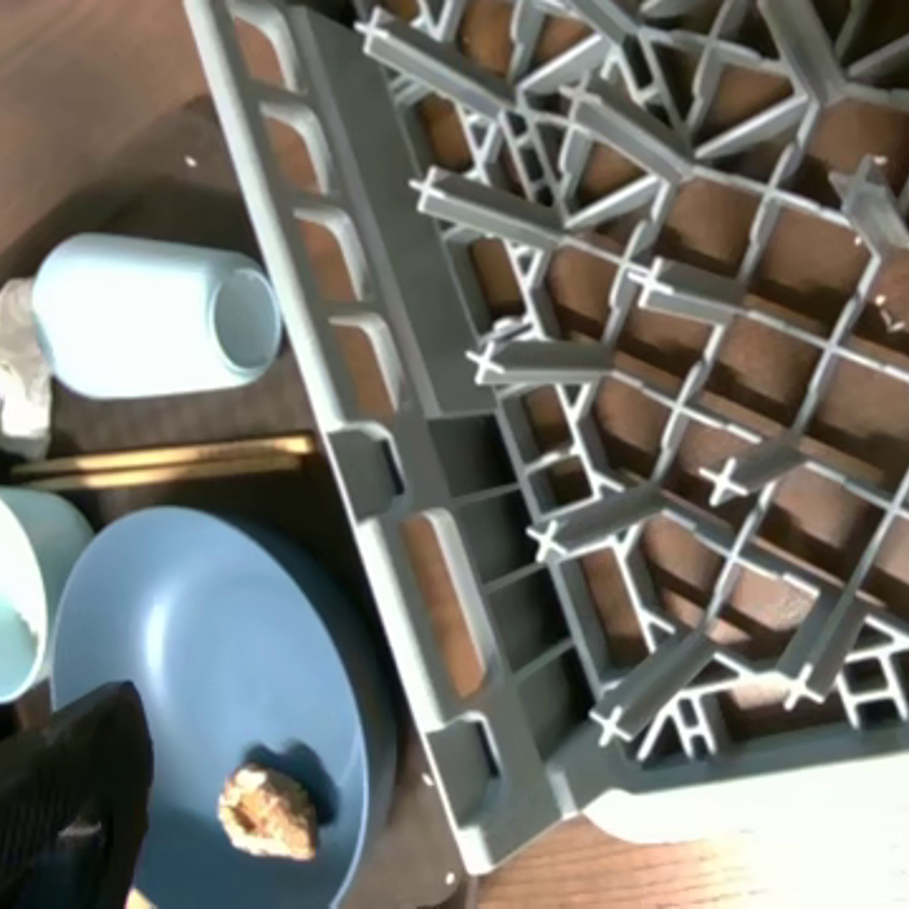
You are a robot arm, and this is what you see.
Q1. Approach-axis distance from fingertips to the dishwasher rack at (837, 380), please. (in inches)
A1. roughly 7.4 in

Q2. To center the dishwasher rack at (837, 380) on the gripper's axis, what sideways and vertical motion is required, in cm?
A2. 9.4 cm to the right / 2.1 cm down

